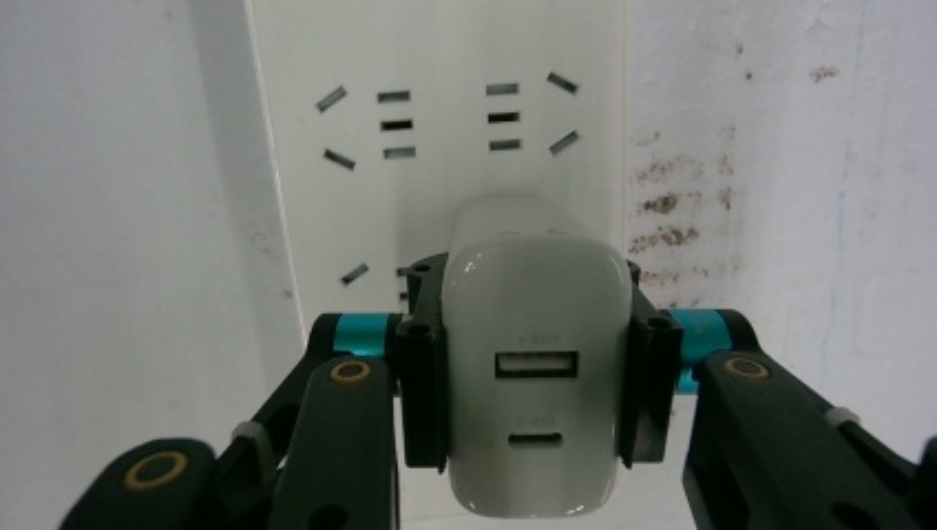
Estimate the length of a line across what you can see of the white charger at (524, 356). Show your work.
Physical size ≈ 2.9 cm
Endpoints: (449, 356), (622, 356)
Apparent size = 622 - 449 = 173 px
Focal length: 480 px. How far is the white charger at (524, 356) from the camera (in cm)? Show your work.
Distance from the camera = focal length * physical size / apparent size = 480 * 2.9 / 173 = 8.0 cm
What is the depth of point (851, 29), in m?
0.141
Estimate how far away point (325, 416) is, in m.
0.061
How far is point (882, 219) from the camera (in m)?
0.156
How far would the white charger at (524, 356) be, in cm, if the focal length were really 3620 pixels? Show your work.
Distance from the camera = focal length * physical size / apparent size = 3620 * 2.9 / 173 = 60.7 cm
